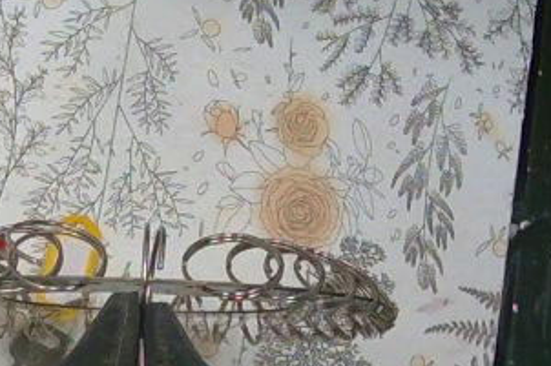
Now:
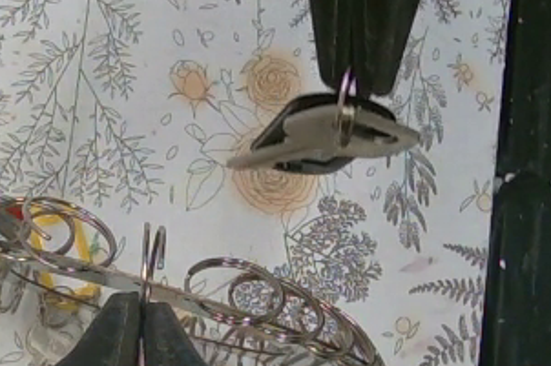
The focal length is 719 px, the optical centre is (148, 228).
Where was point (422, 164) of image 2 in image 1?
[441, 209]
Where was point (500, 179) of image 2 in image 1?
[516, 226]
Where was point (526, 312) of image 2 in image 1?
[536, 355]
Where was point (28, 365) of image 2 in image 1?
out of view
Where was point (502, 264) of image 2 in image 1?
[515, 308]
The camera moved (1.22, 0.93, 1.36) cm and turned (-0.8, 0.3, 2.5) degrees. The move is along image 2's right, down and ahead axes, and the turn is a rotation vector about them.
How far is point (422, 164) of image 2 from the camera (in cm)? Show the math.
Same point in image 1: (441, 209)
Lens distortion: small
Corrected for the turn = (441, 209) rotated by (0.8, -0.3, -2.5) degrees = (435, 186)
Shift in y = 186 - 164 = 22 px
Pixels from centre = 186 - 228 = -42 px
Depth = (focal length · move down - pixels from centre · move ahead) / shift = (719 · 0.93 - (-42) · 1.36) / 22 = (668.67 - (-57.12)) / 22 = 725.79 / 22 = 33.0 cm
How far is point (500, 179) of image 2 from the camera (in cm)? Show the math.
Same point in image 1: (516, 226)
Lens distortion: small
Corrected for the turn = (516, 226) rotated by (0.8, -0.3, -2.5) degrees = (511, 200)
Shift in y = 200 - 179 = 21 px
Pixels from centre = 200 - 228 = -28 px
Depth = (focal length · move down - pixels from centre · move ahead) / shift = (719 · 0.93 - (-28) · 1.36) / 21 = (668.67 - (-38.08)) / 21 = 706.75 / 21 = 33.7 cm
